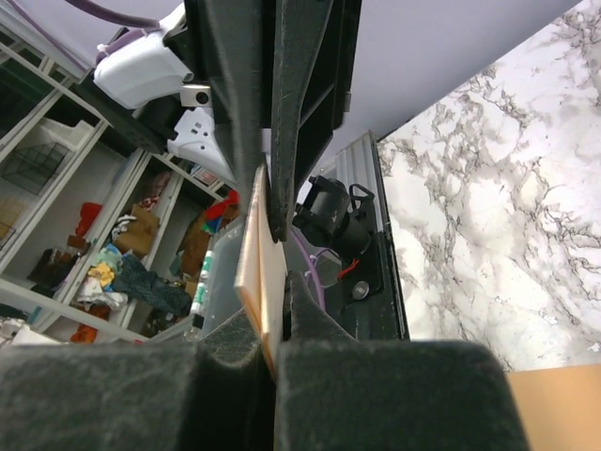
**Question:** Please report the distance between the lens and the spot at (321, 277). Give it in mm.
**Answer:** approx. 642mm

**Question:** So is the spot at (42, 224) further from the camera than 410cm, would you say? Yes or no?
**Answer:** no

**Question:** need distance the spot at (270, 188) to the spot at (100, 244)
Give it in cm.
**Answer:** approx. 228.8cm

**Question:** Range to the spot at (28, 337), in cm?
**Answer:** approx. 92.1cm

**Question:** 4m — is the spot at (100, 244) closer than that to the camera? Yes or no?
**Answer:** yes

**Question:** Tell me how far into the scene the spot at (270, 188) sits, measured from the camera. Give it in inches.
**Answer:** approx. 4.4in

